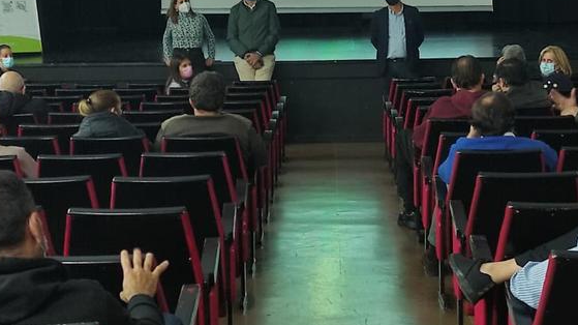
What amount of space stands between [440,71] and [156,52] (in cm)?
344

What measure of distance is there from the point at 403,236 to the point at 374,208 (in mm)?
882

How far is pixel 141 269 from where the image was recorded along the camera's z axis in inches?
105

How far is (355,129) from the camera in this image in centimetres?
1089

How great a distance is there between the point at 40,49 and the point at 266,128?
5891 mm

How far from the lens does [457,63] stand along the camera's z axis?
6.62 meters

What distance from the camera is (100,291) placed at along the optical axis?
234 cm

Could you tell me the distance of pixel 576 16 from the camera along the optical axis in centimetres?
1600

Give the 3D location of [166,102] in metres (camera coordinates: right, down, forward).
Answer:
(-0.87, -0.42, 7.78)

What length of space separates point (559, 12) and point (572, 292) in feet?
45.3

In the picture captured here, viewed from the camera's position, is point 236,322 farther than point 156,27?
No

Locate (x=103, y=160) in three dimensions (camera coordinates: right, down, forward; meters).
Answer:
(-0.80, -0.01, 4.75)

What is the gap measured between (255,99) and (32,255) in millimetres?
5814

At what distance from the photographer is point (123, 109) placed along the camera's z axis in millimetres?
8053

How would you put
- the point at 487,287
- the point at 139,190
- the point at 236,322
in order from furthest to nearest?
the point at 236,322 > the point at 139,190 > the point at 487,287

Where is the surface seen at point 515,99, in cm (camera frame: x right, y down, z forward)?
(138, -38, 666)

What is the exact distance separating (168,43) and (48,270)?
27.5 ft

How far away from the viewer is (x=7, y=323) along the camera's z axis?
7.41 feet

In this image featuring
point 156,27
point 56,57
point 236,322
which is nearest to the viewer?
point 236,322

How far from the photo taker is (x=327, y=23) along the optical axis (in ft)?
53.3

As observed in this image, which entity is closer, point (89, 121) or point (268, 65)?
point (89, 121)

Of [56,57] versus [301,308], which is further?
[56,57]

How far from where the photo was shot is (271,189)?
298 inches
